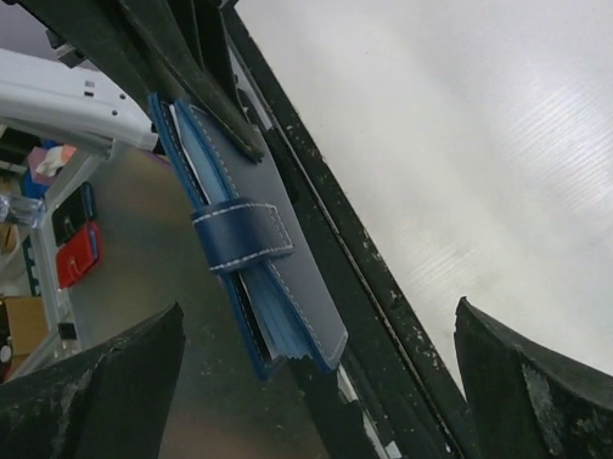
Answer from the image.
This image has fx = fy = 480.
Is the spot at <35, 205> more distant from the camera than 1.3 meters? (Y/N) N
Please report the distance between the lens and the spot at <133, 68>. 0.173 meters
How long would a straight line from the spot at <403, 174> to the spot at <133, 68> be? 0.350 meters
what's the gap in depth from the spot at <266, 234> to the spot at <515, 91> 0.268 meters
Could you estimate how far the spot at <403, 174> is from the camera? 0.485 meters
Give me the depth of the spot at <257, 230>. 0.156 meters
